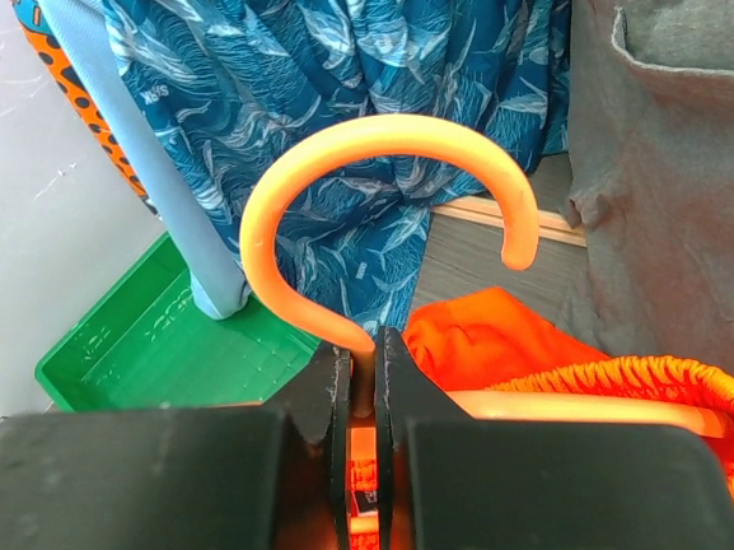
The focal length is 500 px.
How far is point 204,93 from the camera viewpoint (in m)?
0.36

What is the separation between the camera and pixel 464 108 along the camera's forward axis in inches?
20.60

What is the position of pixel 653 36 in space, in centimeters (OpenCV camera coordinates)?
(15.0, -12.5, 25.7)

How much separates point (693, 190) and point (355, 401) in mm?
300

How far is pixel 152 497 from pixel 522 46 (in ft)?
1.87

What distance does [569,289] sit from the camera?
0.56 metres

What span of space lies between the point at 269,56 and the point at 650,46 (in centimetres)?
24.0

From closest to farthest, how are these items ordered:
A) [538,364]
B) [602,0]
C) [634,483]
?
[634,483] → [602,0] → [538,364]

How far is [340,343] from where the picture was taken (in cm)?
11.6

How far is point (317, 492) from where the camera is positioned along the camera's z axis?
0.198ft

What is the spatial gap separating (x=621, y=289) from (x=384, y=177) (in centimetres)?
26.2

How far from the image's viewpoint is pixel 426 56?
418mm

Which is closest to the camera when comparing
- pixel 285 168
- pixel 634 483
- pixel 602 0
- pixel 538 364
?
pixel 634 483

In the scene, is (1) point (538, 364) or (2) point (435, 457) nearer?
(2) point (435, 457)

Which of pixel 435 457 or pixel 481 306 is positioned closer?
pixel 435 457

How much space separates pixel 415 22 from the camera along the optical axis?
39.5cm

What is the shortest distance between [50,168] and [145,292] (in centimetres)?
18.4

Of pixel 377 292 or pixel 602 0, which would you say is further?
pixel 377 292

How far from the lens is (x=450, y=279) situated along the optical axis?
0.60 meters

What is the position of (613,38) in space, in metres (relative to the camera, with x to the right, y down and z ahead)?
(0.136, -0.130, 0.271)

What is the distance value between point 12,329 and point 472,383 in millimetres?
568

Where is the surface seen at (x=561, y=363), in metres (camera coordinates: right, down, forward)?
(0.201, 0.091, 0.508)

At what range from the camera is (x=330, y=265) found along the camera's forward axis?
2.016 ft
